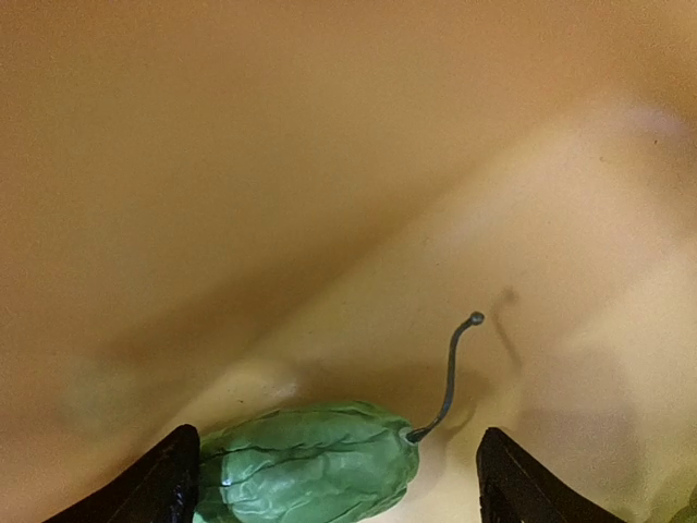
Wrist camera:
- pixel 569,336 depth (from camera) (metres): 0.094
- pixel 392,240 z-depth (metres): 0.110
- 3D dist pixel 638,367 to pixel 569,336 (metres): 0.029
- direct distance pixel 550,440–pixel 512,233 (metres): 0.066
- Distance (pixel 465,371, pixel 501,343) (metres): 0.013
